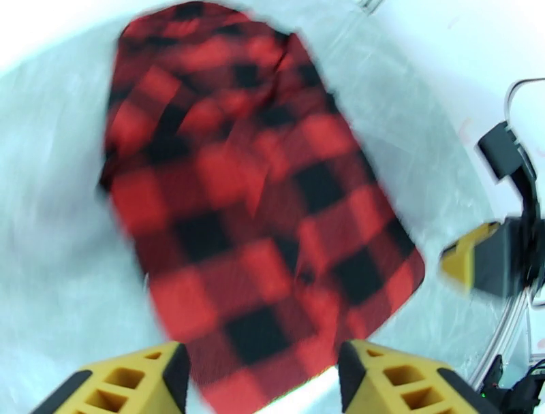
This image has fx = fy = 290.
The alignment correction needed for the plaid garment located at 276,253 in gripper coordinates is 6 mm to the right and 35 mm down.
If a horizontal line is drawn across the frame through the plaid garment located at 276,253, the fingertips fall below it.
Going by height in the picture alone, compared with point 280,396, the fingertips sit higher.
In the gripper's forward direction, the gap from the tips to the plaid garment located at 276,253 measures 111 mm.
